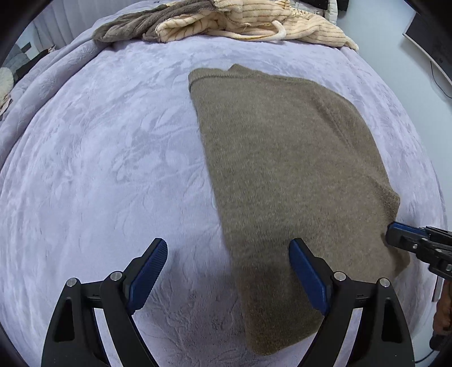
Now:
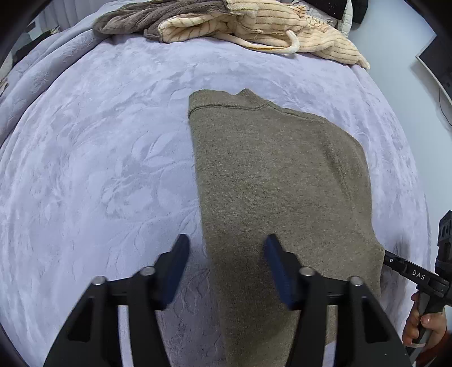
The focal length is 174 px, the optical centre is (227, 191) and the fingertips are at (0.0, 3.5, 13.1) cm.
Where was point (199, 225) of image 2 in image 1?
[206, 180]
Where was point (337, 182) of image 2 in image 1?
[333, 130]
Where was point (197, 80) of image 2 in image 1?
[195, 65]
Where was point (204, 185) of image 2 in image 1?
[207, 135]
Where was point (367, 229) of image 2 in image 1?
[378, 176]
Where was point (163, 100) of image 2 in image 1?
[168, 83]
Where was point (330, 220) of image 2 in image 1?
[333, 161]
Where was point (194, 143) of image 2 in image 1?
[196, 108]
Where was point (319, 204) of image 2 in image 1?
[318, 145]
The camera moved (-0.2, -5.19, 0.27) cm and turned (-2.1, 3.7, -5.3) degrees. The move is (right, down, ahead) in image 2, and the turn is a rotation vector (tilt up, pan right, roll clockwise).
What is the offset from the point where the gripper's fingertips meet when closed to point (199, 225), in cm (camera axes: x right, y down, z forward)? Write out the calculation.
In image 1: (206, 180)
Lens distortion: small
Without the rotation = (206, 180) rotated by (2.1, -3.7, 5.3) degrees = (196, 171)
Shift in y = 171 - 225 = -54 px
Pixels from centre = 171 - 191 = -20 px
Depth = (focal length * move down - pixels from centre * move ahead) / shift = (174 * (-5.19) - (-20) * 0.27) / (-54) = (-903.06 - (-5.4)) / (-54) = -897.66 / (-54) = 16.6 cm
Right of the camera: about -2.7 cm
Down from the camera: about 3.4 cm
Offset = (right, down, depth) - fingertips = (-2.7, 3.4, 16.6) - (0.0, 3.5, 13.1) = (-2.7, -0.1, 3.5) cm
Would closing now pinch that exact spot? no
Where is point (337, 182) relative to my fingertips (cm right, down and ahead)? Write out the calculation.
In image 1: (333, 130)
Lens distortion: too large to triangulate
Depth by eye: about 16.4 cm
Right of the camera: about 12.2 cm
Down from the camera: about -0.9 cm
Offset = (right, down, depth) - fingertips = (12.2, -0.9, 16.4) - (0.0, 3.5, 13.1) = (12.2, -4.4, 3.3) cm
Would closing now pinch that exact spot? no
